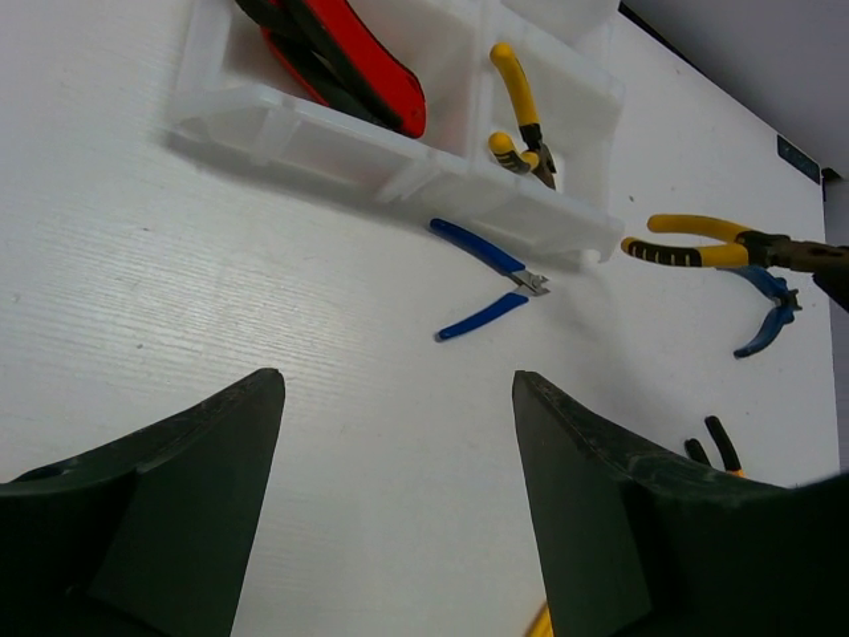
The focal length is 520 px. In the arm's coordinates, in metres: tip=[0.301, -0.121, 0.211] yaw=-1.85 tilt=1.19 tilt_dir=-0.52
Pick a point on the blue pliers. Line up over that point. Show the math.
Blue pliers: at (528, 282)
Where the gripper would land: (241, 417)
Error right in the picture ≈ 0.217 m
Error up in the picture ≈ 0.118 m
Picture right, in the arm's axes = (cos(yaw), sin(yaw)) = (cos(-1.85), sin(-1.85)) = (-0.276, -0.961)
Picture up, in the arm's axes = (-sin(yaw), cos(yaw)) = (0.961, -0.276)
Move = error right × picture right + error up × picture up = 0.217 × (-0.276, -0.961) + 0.118 × (0.961, -0.276) = (0.054, -0.241) m
Goal = tip + move = (0.301, -0.121) + (0.054, -0.241) = (0.355, -0.362) m
Length of the move = √(0.054² + (-0.241)²) = 0.247 m
Lined up before moving (within 0.02 m)? 0.247 ≥ 0.02, so no
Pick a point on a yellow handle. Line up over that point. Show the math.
Yellow handle: at (502, 56)
Where the gripper would land: (241, 417)
Error right in the picture ≈ 0.120 m
Error up in the picture ≈ 0.229 m
Picture right, in the arm's axes = (cos(yaw), sin(yaw)) = (cos(-1.85), sin(-1.85)) = (-0.276, -0.961)
Picture up, in the arm's axes = (-sin(yaw), cos(yaw)) = (0.961, -0.276)
Move = error right × picture right + error up × picture up = 0.120 × (-0.276, -0.961) + 0.229 × (0.961, -0.276) = (0.187, -0.179) m
Goal = tip + move = (0.301, -0.121) + (0.187, -0.179) = (0.488, -0.300) m
Length of the move = √(0.187² + (-0.179)²) = 0.259 m
Lined up before moving (within 0.02 m)? 0.259 ≥ 0.02, so no
